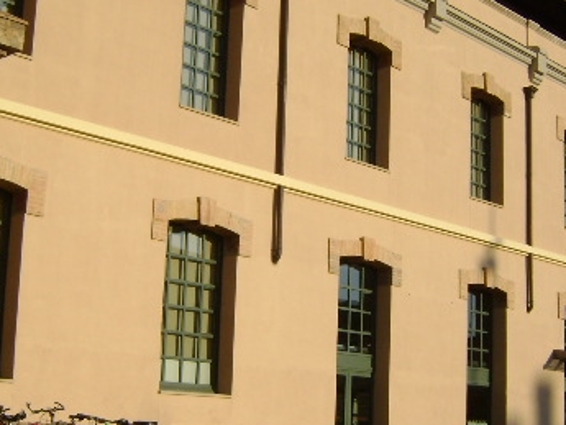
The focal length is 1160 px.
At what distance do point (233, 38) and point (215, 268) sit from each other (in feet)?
12.4

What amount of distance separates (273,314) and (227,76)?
3.92m

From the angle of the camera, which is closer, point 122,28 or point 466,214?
point 122,28

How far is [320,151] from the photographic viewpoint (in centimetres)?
2007

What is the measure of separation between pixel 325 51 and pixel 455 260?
5.16 metres

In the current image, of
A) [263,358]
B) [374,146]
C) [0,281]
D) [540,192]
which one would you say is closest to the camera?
[0,281]

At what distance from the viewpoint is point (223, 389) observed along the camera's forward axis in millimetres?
17861

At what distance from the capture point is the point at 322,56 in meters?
20.4

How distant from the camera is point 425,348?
21.8m

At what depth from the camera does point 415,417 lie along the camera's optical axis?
21.4m

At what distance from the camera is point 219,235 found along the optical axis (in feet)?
60.2

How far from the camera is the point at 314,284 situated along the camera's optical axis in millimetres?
19584

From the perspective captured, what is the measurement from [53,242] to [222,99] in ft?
14.4

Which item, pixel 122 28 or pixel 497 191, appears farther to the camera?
pixel 497 191

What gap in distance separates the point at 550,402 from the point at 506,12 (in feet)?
27.9

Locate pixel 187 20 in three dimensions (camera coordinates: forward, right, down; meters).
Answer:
(18.58, -1.50, -3.02)

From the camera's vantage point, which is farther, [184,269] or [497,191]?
[497,191]

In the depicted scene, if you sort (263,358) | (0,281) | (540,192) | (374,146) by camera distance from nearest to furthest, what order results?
(0,281) → (263,358) → (374,146) → (540,192)

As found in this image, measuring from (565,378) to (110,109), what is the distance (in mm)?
13757

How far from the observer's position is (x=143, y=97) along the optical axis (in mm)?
17354

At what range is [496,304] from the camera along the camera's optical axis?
79.6 ft

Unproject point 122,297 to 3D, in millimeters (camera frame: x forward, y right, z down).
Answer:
(16469, -2266, 1205)

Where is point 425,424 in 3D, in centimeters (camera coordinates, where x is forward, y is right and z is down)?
(2162, 268, 397)
